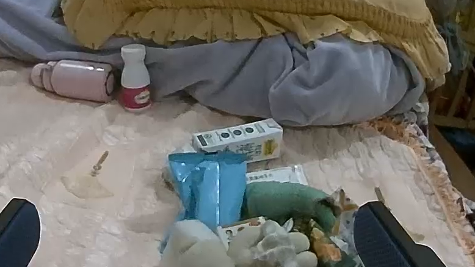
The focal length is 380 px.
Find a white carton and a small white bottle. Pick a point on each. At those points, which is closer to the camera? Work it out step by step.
White carton: pixel (254, 140), depth ≈ 49.0 cm
Small white bottle: pixel (135, 82), depth ≈ 61.4 cm
Comparison: 49.0 < 61.4
Closer: white carton
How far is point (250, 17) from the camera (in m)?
0.583
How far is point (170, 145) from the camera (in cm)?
54.0
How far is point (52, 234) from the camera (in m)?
0.379
